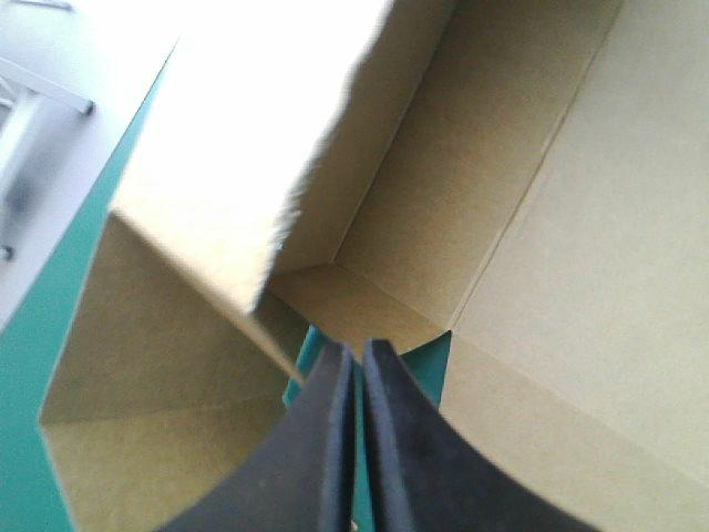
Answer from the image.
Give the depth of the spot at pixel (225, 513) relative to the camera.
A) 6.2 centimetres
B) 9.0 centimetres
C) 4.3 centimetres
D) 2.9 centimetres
A
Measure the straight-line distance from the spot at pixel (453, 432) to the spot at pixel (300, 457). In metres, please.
0.022 metres
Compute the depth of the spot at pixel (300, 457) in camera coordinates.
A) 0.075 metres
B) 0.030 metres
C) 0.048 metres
A
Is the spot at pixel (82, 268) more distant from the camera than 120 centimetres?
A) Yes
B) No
B
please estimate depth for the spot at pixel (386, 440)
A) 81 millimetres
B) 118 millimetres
A
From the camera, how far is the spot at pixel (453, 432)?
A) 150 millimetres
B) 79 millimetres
B
